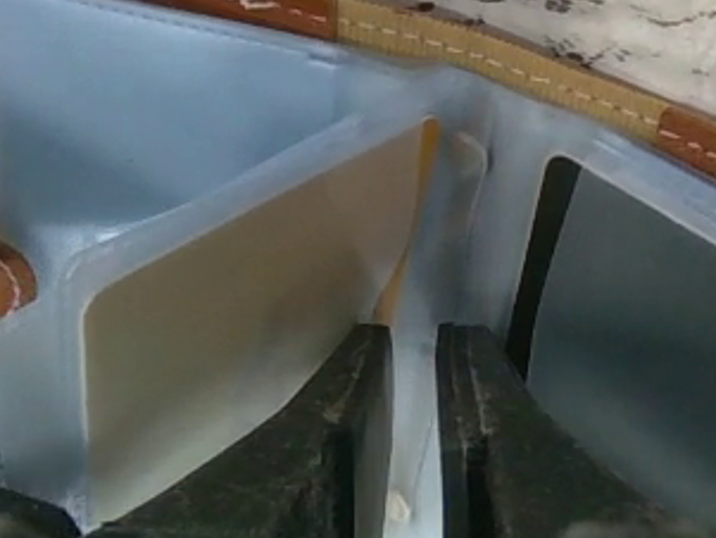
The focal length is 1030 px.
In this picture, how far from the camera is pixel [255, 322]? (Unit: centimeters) 12.3 centimeters.
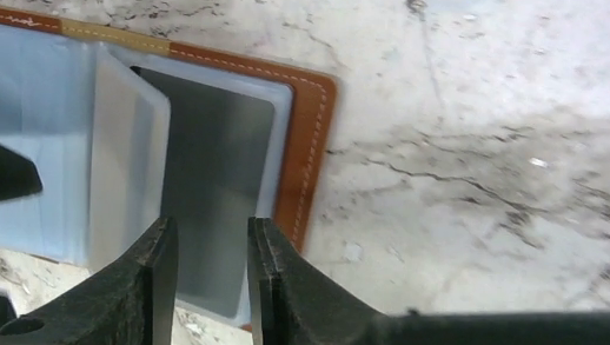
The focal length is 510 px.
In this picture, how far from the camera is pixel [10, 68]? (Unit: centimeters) 17.2 centimeters.
